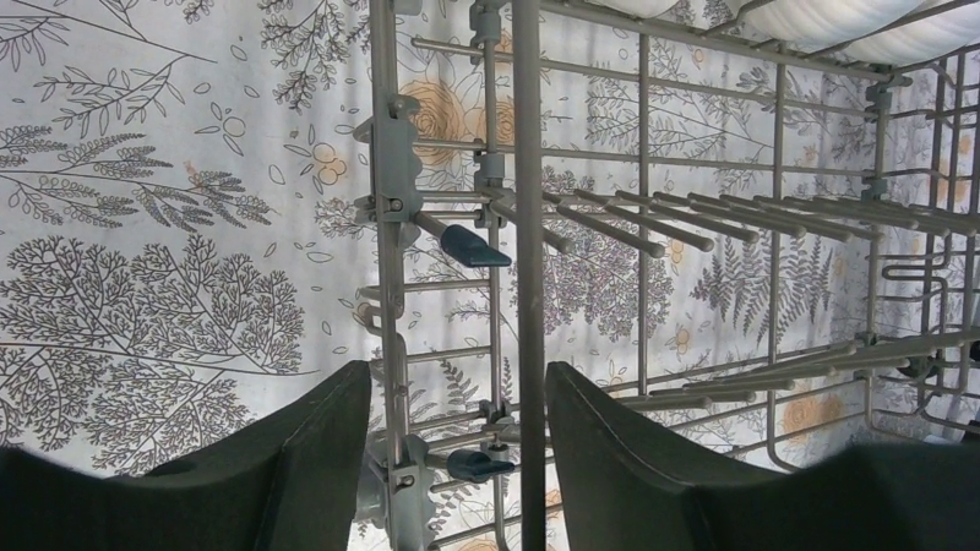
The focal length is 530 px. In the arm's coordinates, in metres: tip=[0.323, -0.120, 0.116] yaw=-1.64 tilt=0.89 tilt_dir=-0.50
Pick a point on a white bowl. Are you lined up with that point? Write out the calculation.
White bowl: at (936, 36)
Going straight down, the gripper lands at: (356, 322)
Error right in the image ≈ 0.266 m
Error up in the image ≈ 0.141 m
Image right, in the arm's axes = (cos(yaw), sin(yaw)) = (cos(-1.64), sin(-1.64)) = (-0.069, -0.998)
Image up, in the arm's axes = (-sin(yaw), cos(yaw)) = (0.998, -0.069)
Move = error right × image right + error up × image up = 0.266 × (-0.069, -0.998) + 0.141 × (0.998, -0.069) = (0.122, -0.275) m
Goal = tip + move = (0.323, -0.120) + (0.122, -0.275) = (0.445, -0.395) m
Distance to move = √(0.122² + (-0.275)²) = 0.301 m
Lined up (within 0.02 m)? 0.301 ≥ 0.02, so no
